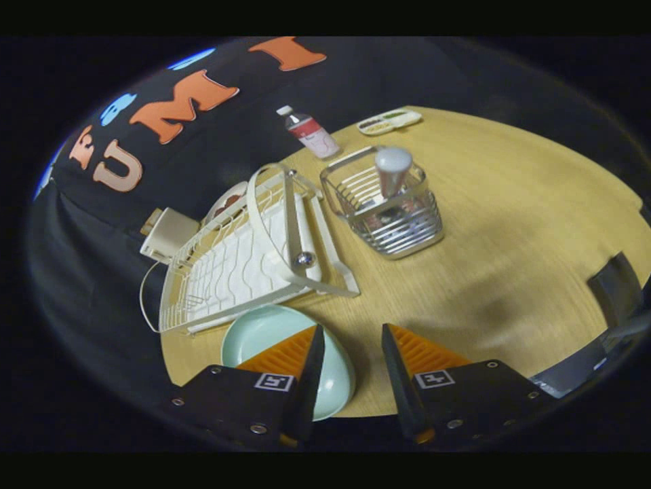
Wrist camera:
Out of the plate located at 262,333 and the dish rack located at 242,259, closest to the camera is the plate.
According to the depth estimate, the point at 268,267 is 0.32 m from the camera.
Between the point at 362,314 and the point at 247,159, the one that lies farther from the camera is the point at 247,159.
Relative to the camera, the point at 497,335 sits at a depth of 0.12 m.
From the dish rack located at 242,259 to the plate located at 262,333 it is 0.17 m.
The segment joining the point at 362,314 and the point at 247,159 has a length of 0.70 m.
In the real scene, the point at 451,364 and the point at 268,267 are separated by 0.28 m, point to point.
